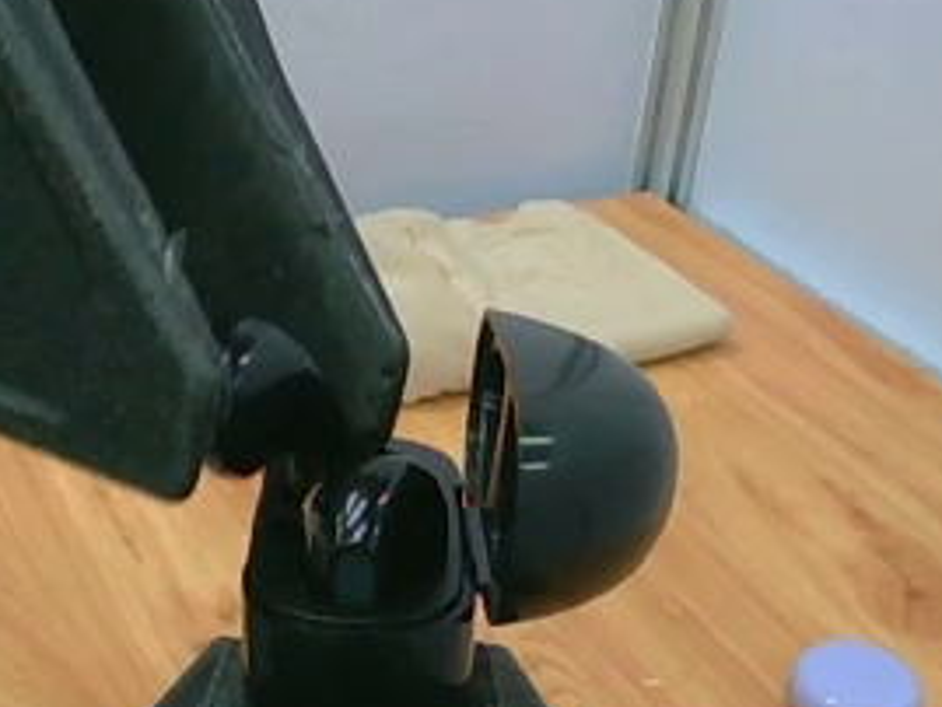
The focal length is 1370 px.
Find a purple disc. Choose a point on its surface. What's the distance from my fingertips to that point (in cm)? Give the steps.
Where the fingertips would meet: pixel (364, 678), depth ~ 14.9 cm
Purple disc: pixel (859, 698), depth ~ 50.1 cm
Ahead = object depth - fingertip depth = 50.1 - 14.9 = 35.2 cm
Right of the fingertips ~ 16.7 cm
Down from the fingertips ~ 5.4 cm
Straight-line distance = sqrt(ahead**2 + right**2 + down**2) = sqrt(35.2**2 + 16.7**2 + 5.4**2) = 39.3 cm
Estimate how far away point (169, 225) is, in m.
0.149
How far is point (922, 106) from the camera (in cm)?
76.9
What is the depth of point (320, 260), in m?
0.142
